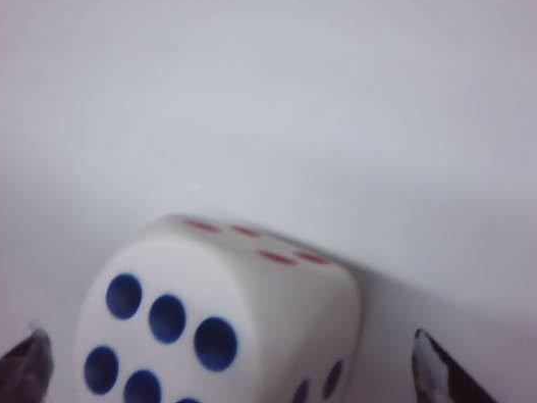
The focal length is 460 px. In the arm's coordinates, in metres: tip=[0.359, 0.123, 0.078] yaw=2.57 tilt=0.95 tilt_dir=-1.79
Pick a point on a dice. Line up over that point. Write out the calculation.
Dice: pixel (205, 311)
Where the gripper would land: (378, 325)
Error right in the image ≈ -0.035 m
Error up in the image ≈ 0.004 m
Image right, in the arm's axes = (cos(yaw), sin(yaw)) = (cos(2.57), sin(2.57)) = (-0.841, 0.541)
Image up, in the arm's axes = (-sin(yaw), cos(yaw)) = (-0.541, -0.841)
Move = error right × image right + error up × image up = -0.035 × (-0.841, 0.541) + 0.004 × (-0.541, -0.841) = (0.027, -0.022) m
Goal = tip + move = (0.359, 0.123) + (0.027, -0.022) = (0.386, 0.101) m
Distance to move = √(0.027² + (-0.022)²) = 0.035 m
Lined up before the move (within 0.02 m)? 0.035 ≥ 0.02, so no
